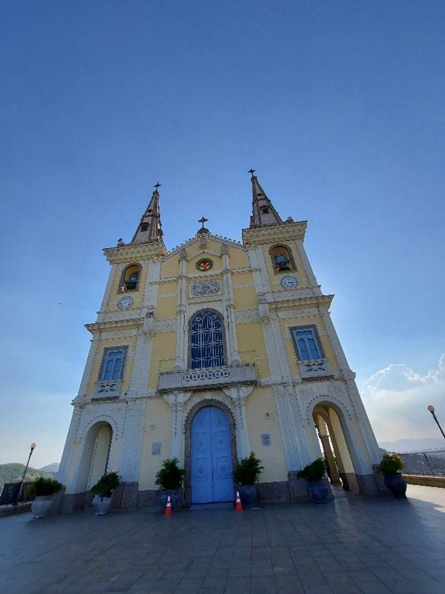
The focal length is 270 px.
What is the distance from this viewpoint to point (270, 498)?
12.0 m

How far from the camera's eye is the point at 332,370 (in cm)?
1441

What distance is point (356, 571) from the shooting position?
4430 millimetres

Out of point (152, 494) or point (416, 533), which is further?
point (152, 494)

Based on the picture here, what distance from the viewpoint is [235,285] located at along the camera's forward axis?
18.8 meters

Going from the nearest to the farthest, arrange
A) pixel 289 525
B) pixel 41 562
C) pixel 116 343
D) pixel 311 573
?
pixel 311 573
pixel 41 562
pixel 289 525
pixel 116 343

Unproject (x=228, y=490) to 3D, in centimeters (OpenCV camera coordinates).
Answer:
(29, 897, 1269)

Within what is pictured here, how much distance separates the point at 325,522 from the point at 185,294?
13853 mm

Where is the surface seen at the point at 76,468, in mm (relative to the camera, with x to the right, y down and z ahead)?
(-7300, 8530, 13672)

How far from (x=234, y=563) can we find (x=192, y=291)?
15092 mm

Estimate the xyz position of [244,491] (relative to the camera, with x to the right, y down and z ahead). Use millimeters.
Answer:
(909, 7932, 11188)

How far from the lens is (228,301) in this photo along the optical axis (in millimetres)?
17609

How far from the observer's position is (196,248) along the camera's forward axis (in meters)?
21.9

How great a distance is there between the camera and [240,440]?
13219 mm

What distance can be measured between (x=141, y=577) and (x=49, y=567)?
237 cm

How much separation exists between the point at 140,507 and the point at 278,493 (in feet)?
20.4

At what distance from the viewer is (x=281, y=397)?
46.1 feet

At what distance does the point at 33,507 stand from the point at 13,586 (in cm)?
937

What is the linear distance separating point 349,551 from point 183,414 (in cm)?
997

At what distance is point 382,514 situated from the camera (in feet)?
26.8

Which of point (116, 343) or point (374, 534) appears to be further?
point (116, 343)

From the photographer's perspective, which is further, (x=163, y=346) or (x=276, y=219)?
(x=276, y=219)

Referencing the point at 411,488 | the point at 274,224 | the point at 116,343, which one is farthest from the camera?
the point at 274,224
